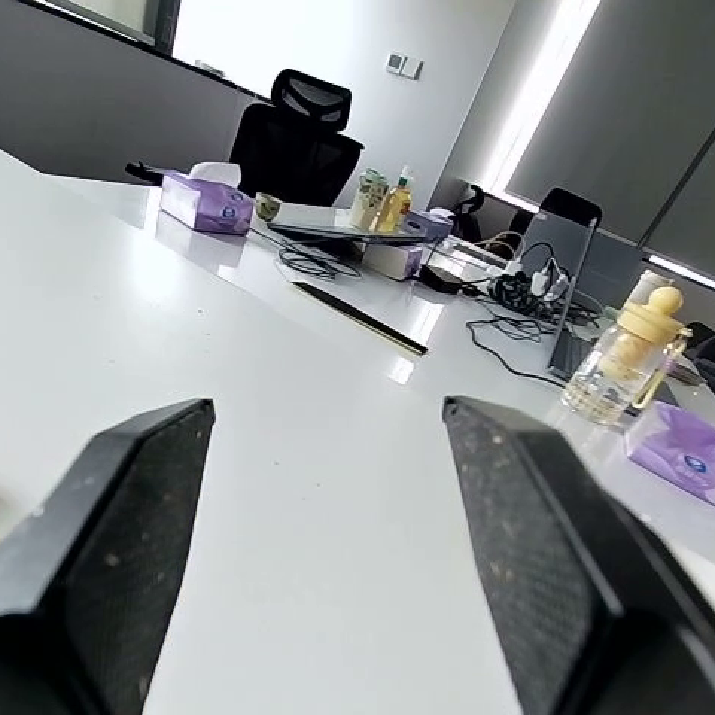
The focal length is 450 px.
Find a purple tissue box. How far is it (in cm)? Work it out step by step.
Pixel: (672, 443)
Opposite edges: (676, 485), (709, 425)
Apparent size = sqrt((709 - 676)^2 + (485 - 425)^2) = 68 px
Actual size: about 8.5 cm
Depth = focal length * actual size / apparent size = 450 * 8.5 / 68 = 56.2 cm
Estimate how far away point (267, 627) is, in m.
0.214
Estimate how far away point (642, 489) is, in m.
0.491
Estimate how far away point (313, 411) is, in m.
0.388
